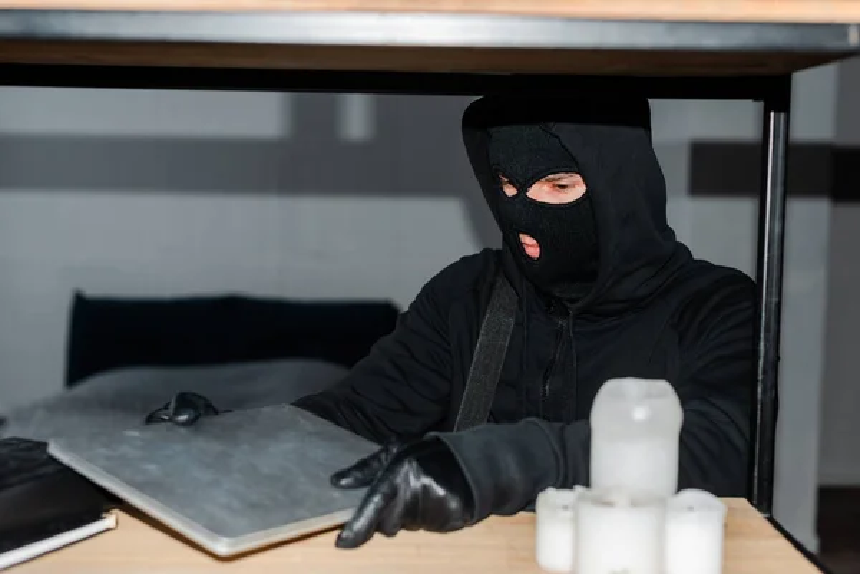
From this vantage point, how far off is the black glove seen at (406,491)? roughly 137.4 centimeters
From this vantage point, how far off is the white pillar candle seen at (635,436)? roughly 132.3 centimeters
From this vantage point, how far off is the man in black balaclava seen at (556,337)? roughly 198.0 centimeters
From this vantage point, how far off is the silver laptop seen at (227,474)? roughly 140.7 centimeters
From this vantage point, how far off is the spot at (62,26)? roughly 122.6 centimeters
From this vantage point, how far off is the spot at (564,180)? roughly 181.7 centimeters
